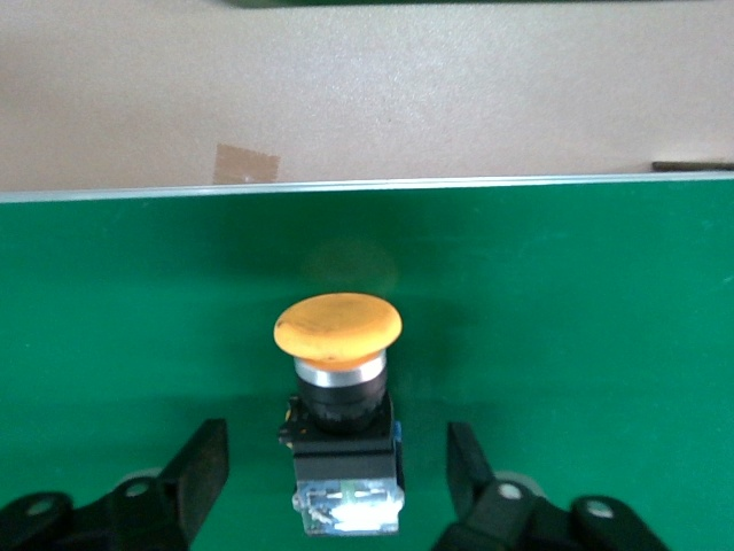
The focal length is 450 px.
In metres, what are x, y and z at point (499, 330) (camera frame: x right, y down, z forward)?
(0.045, 0.018, 0.153)

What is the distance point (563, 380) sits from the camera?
158mm

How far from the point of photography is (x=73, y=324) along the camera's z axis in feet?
0.510

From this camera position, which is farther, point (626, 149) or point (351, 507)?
point (626, 149)

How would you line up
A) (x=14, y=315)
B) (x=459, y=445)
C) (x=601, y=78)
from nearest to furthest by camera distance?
(x=459, y=445)
(x=14, y=315)
(x=601, y=78)

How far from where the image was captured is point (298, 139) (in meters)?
0.205

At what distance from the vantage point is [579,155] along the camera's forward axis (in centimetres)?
20.3

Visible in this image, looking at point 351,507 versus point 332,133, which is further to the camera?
point 332,133

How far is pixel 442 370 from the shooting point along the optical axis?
157mm

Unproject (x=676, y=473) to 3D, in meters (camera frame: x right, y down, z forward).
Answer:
(0.117, 0.075, 0.168)

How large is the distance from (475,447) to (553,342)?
0.156 ft

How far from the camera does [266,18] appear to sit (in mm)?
191

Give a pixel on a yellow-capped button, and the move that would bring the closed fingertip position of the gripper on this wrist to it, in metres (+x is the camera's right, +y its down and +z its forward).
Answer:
(338,346), offset (0.002, -0.040, -0.039)

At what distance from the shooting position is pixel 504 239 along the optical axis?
0.144m

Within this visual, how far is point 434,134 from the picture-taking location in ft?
0.665

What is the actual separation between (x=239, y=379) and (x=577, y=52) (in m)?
0.195

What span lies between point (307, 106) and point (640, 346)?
166 millimetres

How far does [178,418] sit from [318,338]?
0.253ft
